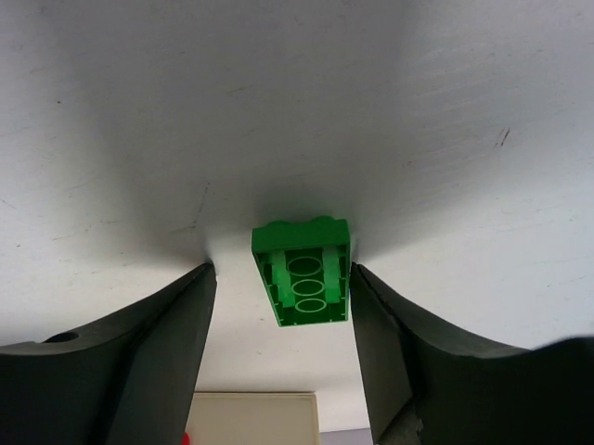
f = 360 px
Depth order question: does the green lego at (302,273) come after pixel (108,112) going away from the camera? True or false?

true

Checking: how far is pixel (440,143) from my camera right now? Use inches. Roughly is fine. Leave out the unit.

4

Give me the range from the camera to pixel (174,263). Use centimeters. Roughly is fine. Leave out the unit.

15

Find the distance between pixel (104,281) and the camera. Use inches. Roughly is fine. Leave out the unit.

6

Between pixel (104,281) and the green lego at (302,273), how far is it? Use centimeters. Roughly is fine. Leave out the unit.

9

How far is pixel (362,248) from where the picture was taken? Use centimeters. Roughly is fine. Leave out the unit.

14

